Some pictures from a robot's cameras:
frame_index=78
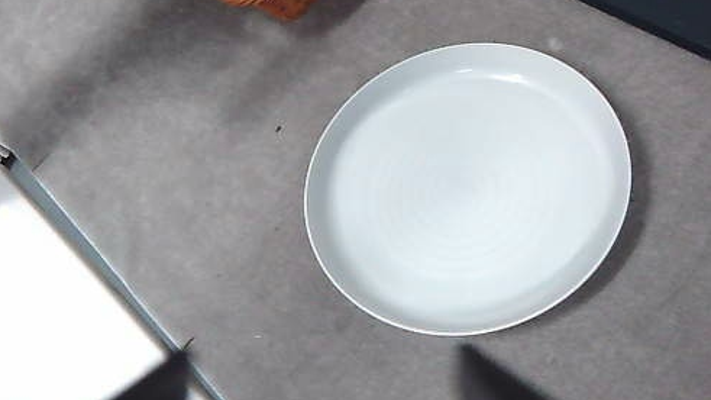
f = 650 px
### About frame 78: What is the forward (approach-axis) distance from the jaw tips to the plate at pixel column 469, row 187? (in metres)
0.263m ahead.

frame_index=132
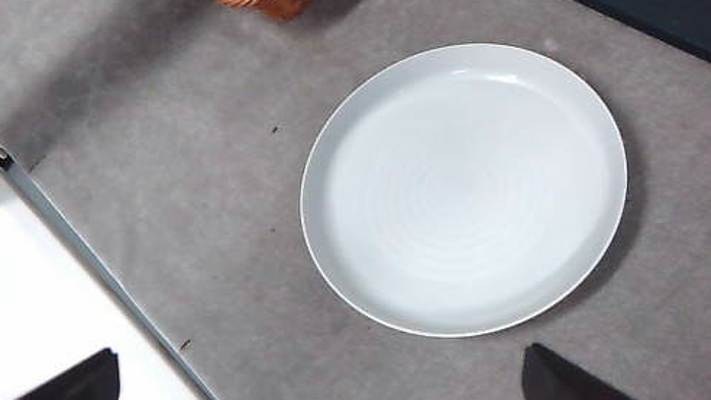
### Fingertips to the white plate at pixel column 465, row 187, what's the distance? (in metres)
It measures 0.282m.

